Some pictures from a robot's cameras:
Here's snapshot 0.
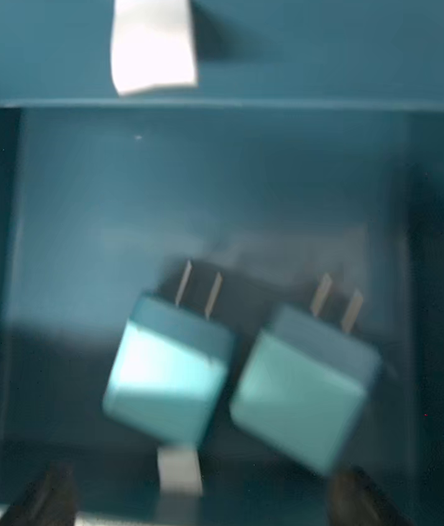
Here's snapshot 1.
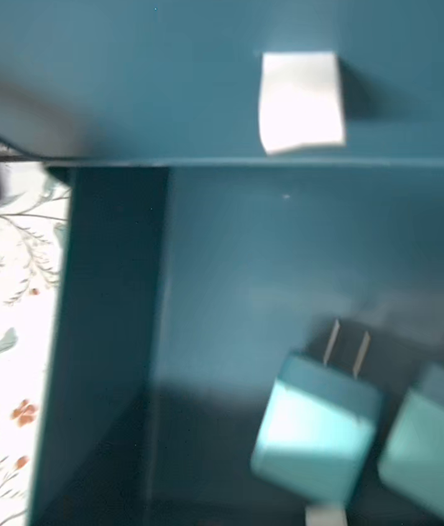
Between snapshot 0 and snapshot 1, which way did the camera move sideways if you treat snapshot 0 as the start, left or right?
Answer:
Left
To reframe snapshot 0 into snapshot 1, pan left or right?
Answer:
Left
